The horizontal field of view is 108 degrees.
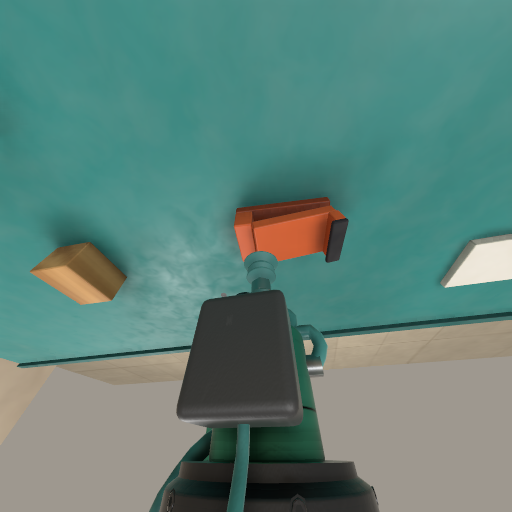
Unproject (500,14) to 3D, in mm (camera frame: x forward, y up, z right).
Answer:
(127, 166, 168)

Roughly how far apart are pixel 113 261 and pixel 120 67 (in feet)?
0.800

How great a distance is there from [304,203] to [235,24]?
14.9 cm

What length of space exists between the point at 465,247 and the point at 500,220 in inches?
1.83

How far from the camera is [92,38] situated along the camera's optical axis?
5.25 inches

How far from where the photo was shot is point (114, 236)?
25.6cm

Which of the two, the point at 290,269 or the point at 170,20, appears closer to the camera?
the point at 170,20

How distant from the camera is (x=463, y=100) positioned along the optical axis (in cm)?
15.8

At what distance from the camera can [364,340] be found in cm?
244.2

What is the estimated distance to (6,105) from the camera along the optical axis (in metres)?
0.159

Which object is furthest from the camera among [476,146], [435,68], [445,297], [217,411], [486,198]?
[445,297]

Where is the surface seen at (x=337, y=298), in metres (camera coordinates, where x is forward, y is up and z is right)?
(0.361, -0.083, 0.160)

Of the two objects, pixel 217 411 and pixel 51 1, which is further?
pixel 51 1

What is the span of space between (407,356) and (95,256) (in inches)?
156.80

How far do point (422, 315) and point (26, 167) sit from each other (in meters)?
0.685

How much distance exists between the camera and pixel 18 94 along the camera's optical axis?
0.154 m

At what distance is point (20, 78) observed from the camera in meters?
0.148

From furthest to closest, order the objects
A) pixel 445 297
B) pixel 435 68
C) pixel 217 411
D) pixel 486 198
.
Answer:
pixel 445 297, pixel 486 198, pixel 435 68, pixel 217 411

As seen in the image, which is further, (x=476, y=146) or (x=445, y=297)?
(x=445, y=297)

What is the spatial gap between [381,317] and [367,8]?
468mm

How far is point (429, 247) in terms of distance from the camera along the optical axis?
0.272m

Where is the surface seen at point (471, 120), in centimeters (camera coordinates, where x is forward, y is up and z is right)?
(16.7, 12.3, 19.6)

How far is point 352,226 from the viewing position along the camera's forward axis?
24.6 cm
